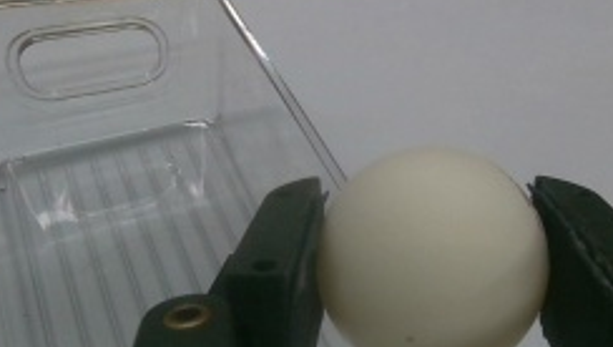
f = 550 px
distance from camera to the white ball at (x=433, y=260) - 67mm
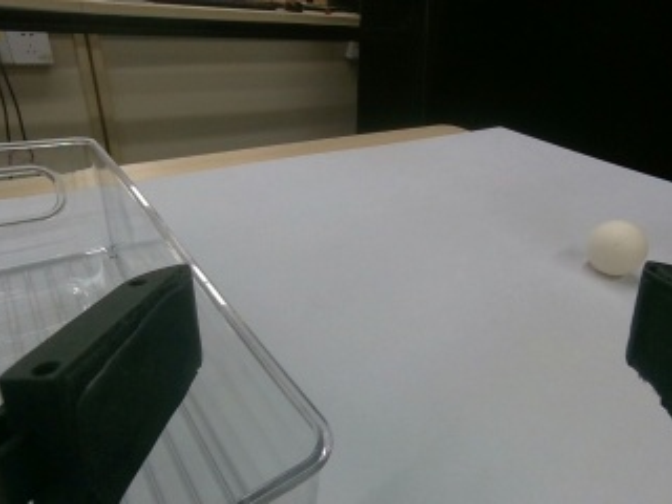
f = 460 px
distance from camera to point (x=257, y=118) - 1681mm
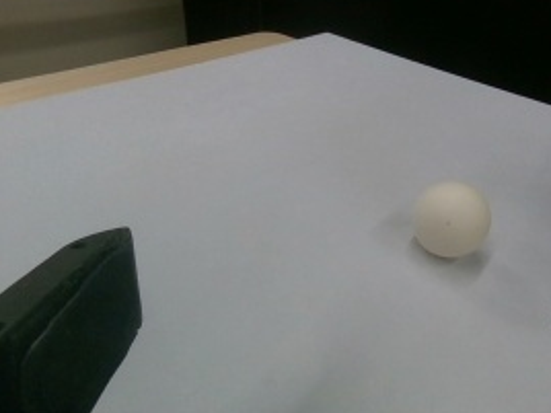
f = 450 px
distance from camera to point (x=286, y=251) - 236mm
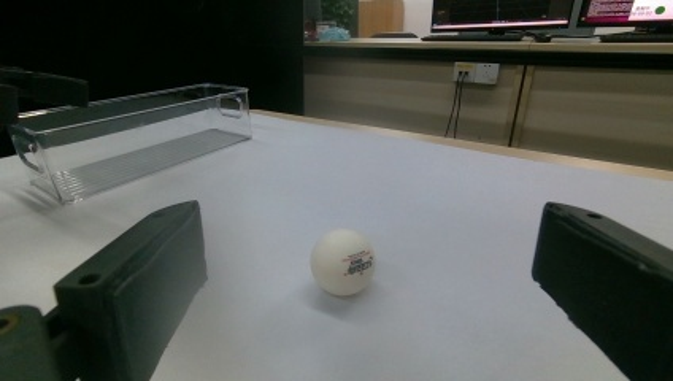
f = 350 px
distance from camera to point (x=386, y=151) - 454mm
